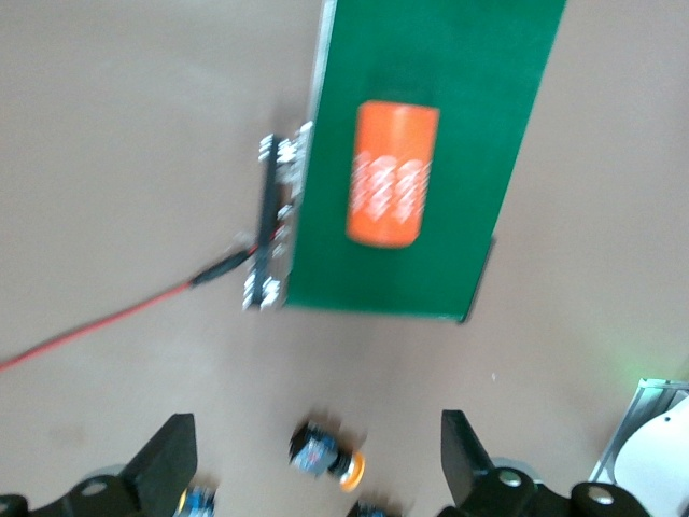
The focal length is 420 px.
I want to know the distance between the gripper fingertips and the yellow-capped button at [324, 456].
(A) 136 mm
(B) 289 mm
(C) 198 mm
(D) 422 mm
Answer: (B) 289 mm
